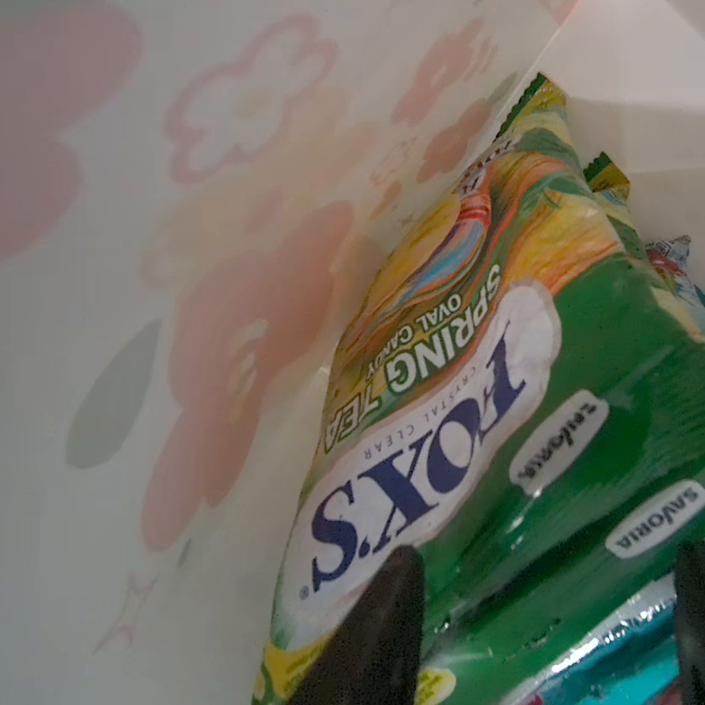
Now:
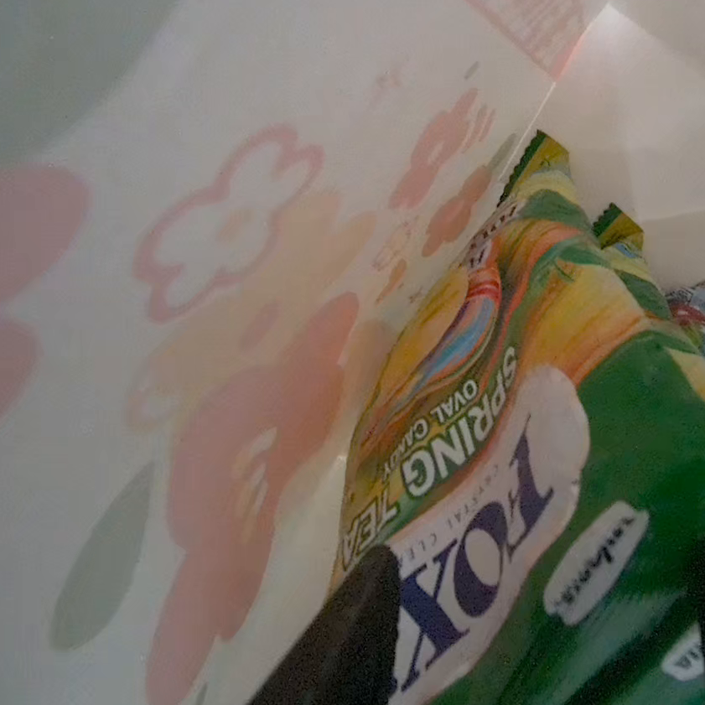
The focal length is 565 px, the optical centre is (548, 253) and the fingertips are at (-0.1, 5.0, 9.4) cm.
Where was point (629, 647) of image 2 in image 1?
[578, 531]
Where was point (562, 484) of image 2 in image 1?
[533, 377]
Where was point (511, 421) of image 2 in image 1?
[491, 328]
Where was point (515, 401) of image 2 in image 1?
[496, 312]
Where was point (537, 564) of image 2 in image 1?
[505, 444]
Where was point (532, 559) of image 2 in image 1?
[501, 440]
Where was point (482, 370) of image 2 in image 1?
[467, 286]
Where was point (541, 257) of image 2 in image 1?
[531, 187]
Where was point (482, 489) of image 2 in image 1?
[459, 388]
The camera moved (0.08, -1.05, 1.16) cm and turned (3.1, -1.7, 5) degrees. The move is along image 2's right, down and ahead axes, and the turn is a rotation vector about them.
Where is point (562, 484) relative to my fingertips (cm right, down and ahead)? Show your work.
Same point in image 1: (533, 377)
Lens distortion: small, but non-square pixels can throw off triangulation
Depth by eye ~ 11.1 cm
Right of the camera ~ 0.3 cm
Down from the camera ~ 4.2 cm
From the fingertips = (right, down, depth) - fingertips = (0.3, 4.2, 11.1) - (-0.1, 5.0, 9.4) = (0.4, -0.8, 1.7) cm
Is that point where the fingertips would close? no
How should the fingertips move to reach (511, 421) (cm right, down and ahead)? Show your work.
Same point in image 1: (491, 328)
Lens distortion: small, but non-square pixels can throw off triangulation
Depth by eye ~ 12.7 cm
Right of the camera ~ -0.8 cm
Down from the camera ~ 3.5 cm
From the fingertips = (right, down, depth) - fingertips = (-0.8, 3.5, 12.7) - (-0.1, 5.0, 9.4) = (-0.7, -1.5, 3.3) cm
Is that point where the fingertips would close? no
